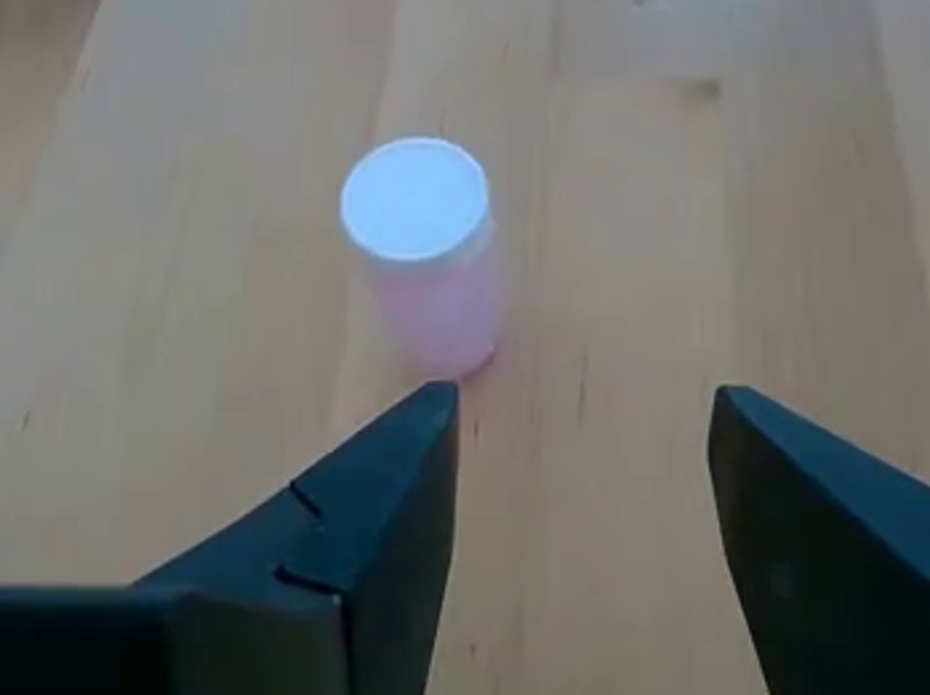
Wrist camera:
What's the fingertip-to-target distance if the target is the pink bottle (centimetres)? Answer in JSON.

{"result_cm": 6.0}

